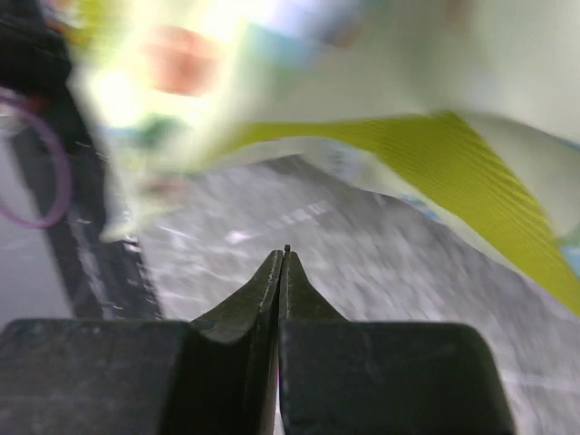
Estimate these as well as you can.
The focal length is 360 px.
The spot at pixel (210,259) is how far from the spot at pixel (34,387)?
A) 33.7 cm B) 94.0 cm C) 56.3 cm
A) 33.7 cm
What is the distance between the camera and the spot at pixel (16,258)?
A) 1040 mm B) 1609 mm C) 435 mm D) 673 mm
C) 435 mm
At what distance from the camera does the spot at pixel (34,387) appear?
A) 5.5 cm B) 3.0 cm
B) 3.0 cm
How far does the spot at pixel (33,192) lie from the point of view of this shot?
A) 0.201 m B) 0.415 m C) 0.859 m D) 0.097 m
B) 0.415 m
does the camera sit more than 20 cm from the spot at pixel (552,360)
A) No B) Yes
B) Yes
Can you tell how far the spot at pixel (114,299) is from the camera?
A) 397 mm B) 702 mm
A) 397 mm
